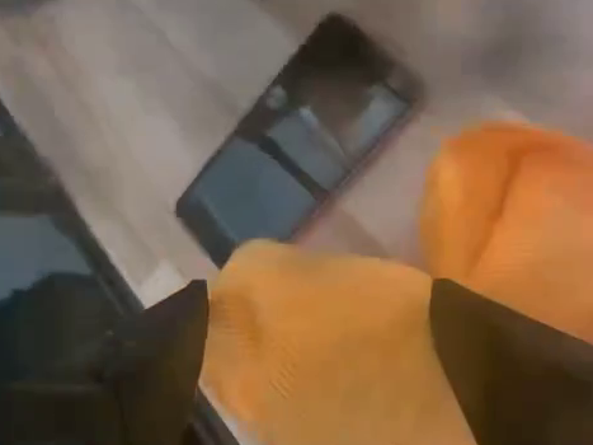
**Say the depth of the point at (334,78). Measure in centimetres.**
Somewhere near 23 cm.

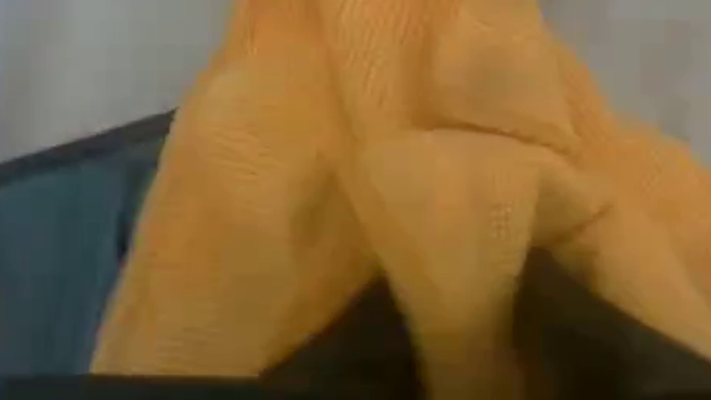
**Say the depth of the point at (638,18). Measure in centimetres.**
Somewhere near 12 cm.

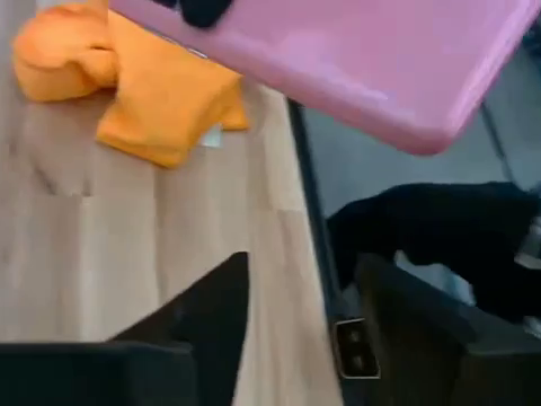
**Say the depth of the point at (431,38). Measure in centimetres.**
Somewhere near 11 cm.

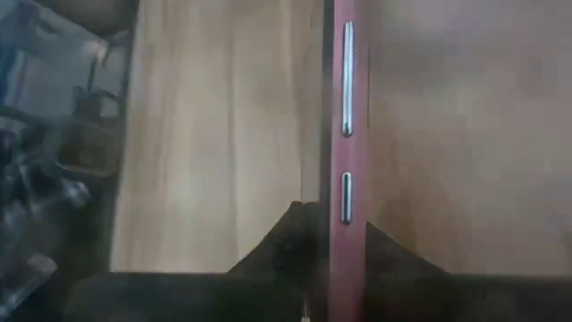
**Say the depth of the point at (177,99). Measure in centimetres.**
Somewhere near 24 cm.

